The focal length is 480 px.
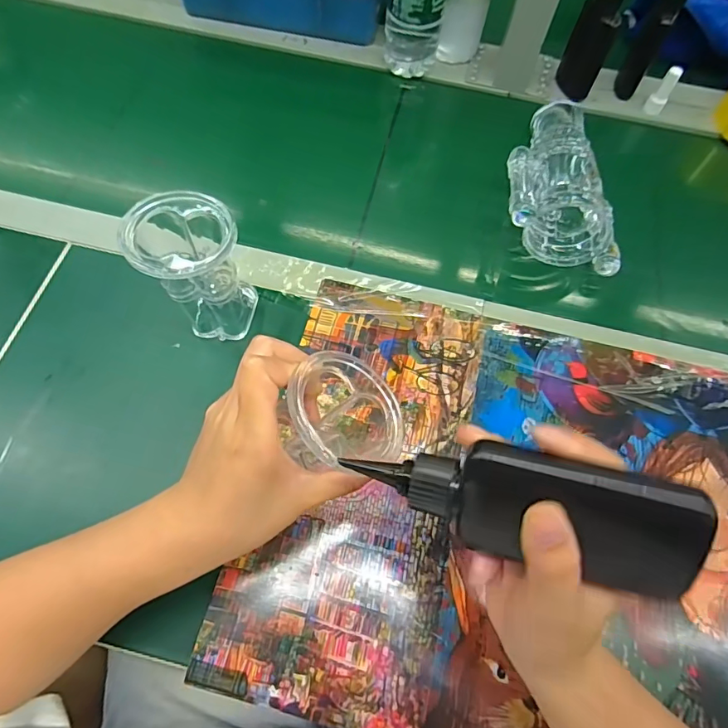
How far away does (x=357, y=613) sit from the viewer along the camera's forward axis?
1.086ft

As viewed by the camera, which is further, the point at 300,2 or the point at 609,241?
the point at 300,2

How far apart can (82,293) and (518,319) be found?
39.8 cm

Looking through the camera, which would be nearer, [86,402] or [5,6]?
[86,402]

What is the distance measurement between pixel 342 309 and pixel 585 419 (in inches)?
9.07

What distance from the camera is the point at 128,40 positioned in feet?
2.28

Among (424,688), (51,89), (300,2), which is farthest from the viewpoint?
(51,89)

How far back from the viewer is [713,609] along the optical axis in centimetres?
34.2

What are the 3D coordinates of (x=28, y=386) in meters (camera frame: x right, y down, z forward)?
(-0.274, 0.019, 0.389)

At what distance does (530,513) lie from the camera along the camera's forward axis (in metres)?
0.18

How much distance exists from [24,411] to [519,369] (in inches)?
16.21

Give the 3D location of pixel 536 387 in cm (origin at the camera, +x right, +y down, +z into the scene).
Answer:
(14.8, 2.0, 40.9)

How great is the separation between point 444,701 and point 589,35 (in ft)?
2.13

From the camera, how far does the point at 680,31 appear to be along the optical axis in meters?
0.61

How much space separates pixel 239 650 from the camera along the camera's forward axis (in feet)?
1.04

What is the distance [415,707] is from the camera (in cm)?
31.0

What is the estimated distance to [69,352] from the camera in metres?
0.41

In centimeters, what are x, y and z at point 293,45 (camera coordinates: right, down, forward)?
(-8.9, -39.8, 59.4)

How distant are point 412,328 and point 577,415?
0.16 metres

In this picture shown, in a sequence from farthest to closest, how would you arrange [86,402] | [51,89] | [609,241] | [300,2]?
[51,89]
[300,2]
[609,241]
[86,402]

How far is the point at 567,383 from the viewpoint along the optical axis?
1.353 feet

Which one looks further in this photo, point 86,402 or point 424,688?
point 86,402

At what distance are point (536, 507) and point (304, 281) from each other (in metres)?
0.32
